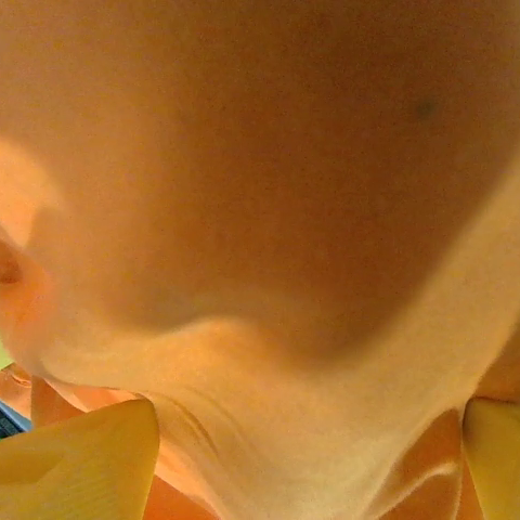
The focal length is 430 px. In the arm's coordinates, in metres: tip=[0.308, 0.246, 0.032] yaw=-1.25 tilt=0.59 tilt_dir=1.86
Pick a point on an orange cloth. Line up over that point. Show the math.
Orange cloth: pixel (259, 219)
Going straight down, the gripper lands at: (310, 422)
Offset right in the image ≈ -0.011 m
Offset up in the image ≈ 0.045 m
Image right, in the arm's axes = (cos(yaw), sin(yaw)) = (cos(-1.25), sin(-1.25)) = (0.315, -0.949)
Image up, in the arm's axes = (-sin(yaw), cos(yaw)) = (0.949, 0.315)
Move = offset right · image right + offset up · image up = -0.011 · (0.315, -0.949) + 0.045 · (0.949, 0.315) = (0.039, 0.025) m
New position = tip + move = (0.308, 0.246) + (0.039, 0.025) = (0.347, 0.271) m
Length of the move = √(0.039² + 0.025²) = 0.046 m
Lined up already (within 0.02 m)? 0.046 ≥ 0.02, so no
